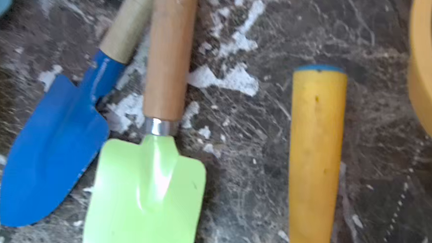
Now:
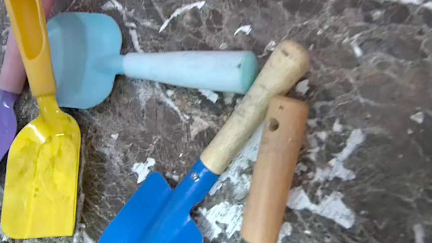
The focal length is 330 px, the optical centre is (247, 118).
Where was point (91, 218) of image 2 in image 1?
[0, 135]
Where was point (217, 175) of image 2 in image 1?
[121, 65]
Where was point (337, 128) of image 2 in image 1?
[239, 2]
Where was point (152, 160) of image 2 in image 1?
[58, 67]
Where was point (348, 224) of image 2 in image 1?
[252, 91]
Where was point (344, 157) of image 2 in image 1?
[246, 28]
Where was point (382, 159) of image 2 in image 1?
[282, 24]
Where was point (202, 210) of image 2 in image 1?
[111, 106]
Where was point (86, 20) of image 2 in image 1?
out of view
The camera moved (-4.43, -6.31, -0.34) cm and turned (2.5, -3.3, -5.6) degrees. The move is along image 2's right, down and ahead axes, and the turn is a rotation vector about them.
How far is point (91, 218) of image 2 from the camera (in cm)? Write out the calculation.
Match in image 1: (0, 135)
Lens distortion: small, but non-square pixels can throw off triangulation
Estimated depth ≈ 24.0 cm
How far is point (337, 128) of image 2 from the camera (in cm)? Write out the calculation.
Match in image 1: (239, 2)
Lens distortion: small, but non-square pixels can throw off triangulation
Estimated depth ≈ 20.8 cm
